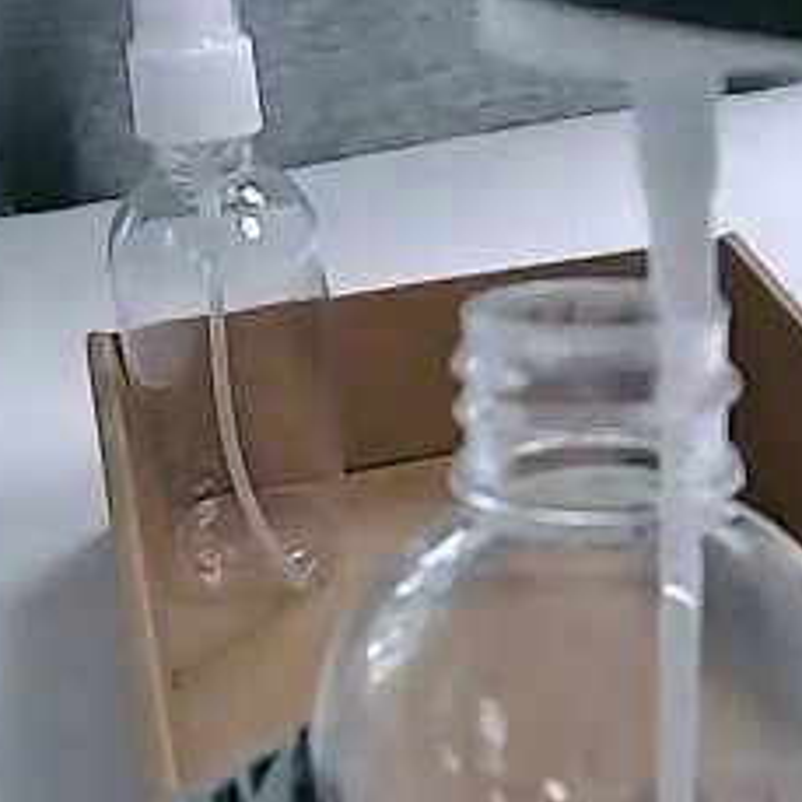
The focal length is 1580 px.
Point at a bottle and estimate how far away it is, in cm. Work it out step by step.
Position in the image: (215, 239)
Edges: (109, 259), (317, 230)
Size in pixels = sqrt((317 - 109)**2 + (259 - 230)**2) = 210 px
Real size ~ 4.5 cm
Distance = focal length * real size / size in pixels = 1580 * 4.5 / 210 = 33.9 cm
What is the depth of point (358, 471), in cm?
42.2
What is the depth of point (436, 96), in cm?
56.7
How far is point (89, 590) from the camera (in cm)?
38.4
